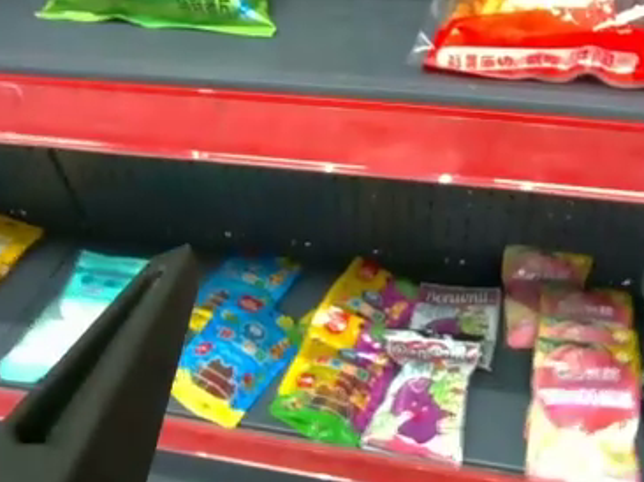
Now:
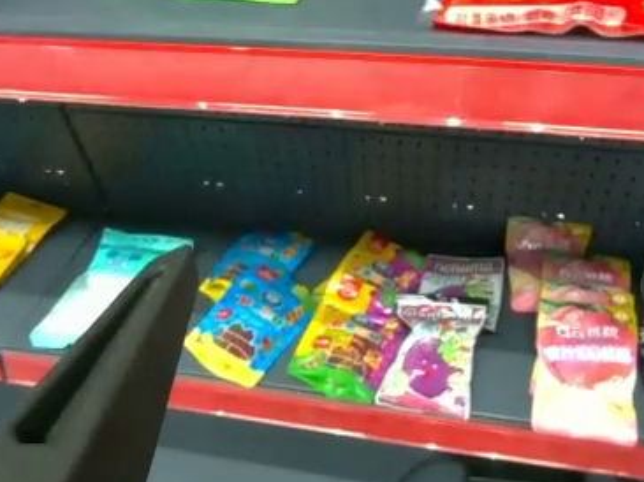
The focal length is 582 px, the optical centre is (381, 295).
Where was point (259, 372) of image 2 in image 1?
[239, 411]
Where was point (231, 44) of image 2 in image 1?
[199, 86]
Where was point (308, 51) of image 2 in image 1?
[282, 98]
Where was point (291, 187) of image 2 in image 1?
[277, 210]
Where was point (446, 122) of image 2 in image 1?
[436, 178]
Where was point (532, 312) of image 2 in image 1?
[529, 348]
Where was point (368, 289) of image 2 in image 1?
[357, 321]
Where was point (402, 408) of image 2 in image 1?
[389, 454]
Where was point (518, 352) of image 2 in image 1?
[513, 392]
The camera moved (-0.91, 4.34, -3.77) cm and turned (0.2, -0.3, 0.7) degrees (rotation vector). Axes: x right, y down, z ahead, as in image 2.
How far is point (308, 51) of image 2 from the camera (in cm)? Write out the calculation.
Match in image 1: (282, 98)
Lens distortion: small
Without the rotation = (282, 98) rotated by (-0.2, 0.3, -0.7) degrees = (283, 102)
Parallax in y = 102 - 51 = 51 px
Pixels from centre = 102 - 295 = -193 px
Depth = (focal length * move down - pixels from centre * move ahead) / parallax = (582 * 4.34 - (-193) * (-3.77)) / 51 = (2525.88 - 727.61) / 51 = 1798.27 / 51 = 35.3 cm
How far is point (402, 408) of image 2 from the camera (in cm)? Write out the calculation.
Match in image 1: (389, 454)
Lens distortion: small
Without the rotation = (389, 454) rotated by (-0.2, 0.3, -0.7) degrees = (394, 456)
Parallax in y = 456 - 408 = 48 px
Pixels from centre = 456 - 295 = 161 px
Depth = (focal length * move down - pixels from centre * move ahead) / parallax = (582 * 4.34 - 161 * (-3.77)) / 48 = (2525.88 - (-606.97)) / 48 = 3132.85 / 48 = 65.3 cm
